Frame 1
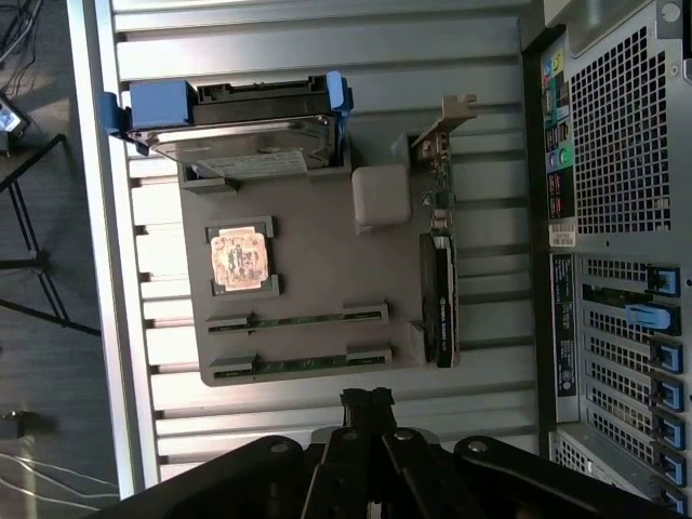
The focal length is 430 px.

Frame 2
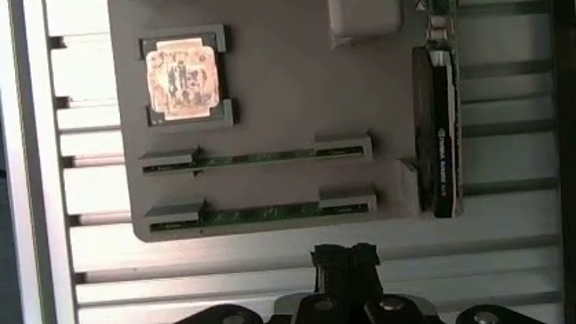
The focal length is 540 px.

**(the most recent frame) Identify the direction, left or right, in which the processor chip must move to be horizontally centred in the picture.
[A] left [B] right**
B

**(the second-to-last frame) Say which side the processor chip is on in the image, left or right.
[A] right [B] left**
B

